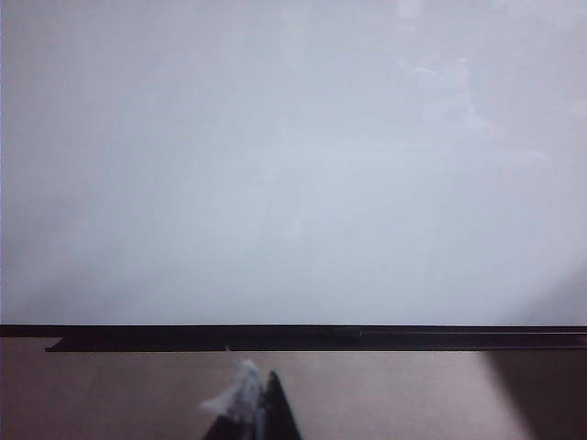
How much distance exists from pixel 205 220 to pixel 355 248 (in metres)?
0.158

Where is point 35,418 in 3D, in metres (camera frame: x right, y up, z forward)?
(-0.224, -0.166, 0.350)

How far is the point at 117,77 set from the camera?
366 mm

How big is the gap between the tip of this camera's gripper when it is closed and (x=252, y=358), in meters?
0.351

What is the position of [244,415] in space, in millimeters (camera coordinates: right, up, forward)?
(-11, -38, 83)

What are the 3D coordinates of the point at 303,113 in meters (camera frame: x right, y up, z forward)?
(0.002, 0.100, 0.385)

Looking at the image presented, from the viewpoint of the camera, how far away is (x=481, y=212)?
429 millimetres

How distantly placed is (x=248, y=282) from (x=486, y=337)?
0.278 metres

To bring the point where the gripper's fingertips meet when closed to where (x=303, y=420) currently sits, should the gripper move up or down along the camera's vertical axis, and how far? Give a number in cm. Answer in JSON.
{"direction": "down", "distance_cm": 13.6}

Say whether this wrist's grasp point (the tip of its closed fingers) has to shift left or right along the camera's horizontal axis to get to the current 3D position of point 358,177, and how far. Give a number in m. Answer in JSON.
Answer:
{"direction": "right", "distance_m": 0.065}

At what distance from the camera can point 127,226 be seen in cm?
41.7

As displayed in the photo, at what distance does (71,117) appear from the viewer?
0.377m

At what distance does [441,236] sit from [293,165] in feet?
0.568

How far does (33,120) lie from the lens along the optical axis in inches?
14.79

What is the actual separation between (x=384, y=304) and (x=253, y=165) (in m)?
0.215

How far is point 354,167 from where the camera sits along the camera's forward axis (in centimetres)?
40.7

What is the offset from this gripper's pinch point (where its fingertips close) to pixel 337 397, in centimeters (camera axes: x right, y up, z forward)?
(4.3, -12.6, 29.4)

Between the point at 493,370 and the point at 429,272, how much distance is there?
0.382ft

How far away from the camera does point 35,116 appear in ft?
1.228

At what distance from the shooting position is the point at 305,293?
1.505 feet

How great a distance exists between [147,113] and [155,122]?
0.010m

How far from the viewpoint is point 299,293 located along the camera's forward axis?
1.503ft
